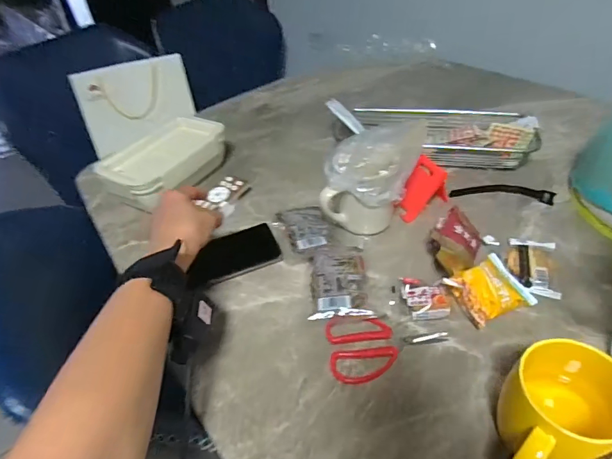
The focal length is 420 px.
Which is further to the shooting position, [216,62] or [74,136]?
[216,62]

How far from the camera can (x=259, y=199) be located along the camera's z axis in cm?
62.4

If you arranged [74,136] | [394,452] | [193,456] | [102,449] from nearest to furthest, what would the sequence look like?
[102,449] < [394,452] < [193,456] < [74,136]

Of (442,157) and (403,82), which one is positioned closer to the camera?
(442,157)

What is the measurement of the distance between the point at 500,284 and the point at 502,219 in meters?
0.151

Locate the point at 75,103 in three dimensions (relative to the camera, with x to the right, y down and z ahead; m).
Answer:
(-0.605, -0.331, 1.100)

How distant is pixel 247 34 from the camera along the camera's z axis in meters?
1.310

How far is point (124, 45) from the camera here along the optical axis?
114.3 cm

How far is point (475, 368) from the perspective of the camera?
0.411 metres

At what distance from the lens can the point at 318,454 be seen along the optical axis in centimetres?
36.5

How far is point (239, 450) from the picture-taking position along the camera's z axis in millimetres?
371

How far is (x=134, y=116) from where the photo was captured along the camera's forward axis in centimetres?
107.1

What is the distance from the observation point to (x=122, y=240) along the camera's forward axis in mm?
597

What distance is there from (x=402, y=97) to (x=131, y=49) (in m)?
0.771

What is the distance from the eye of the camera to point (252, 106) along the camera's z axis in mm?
864

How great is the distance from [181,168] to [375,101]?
1.587 ft

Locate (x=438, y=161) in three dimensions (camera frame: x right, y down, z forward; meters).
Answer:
(0.209, -0.108, 0.660)

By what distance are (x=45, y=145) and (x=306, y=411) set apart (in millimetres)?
1034

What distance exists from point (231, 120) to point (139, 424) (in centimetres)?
66.1

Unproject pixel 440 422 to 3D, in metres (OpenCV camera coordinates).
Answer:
(0.121, 0.174, 0.377)

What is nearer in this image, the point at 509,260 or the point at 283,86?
the point at 509,260

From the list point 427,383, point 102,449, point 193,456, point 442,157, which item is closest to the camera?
point 102,449

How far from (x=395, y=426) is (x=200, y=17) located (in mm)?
1239
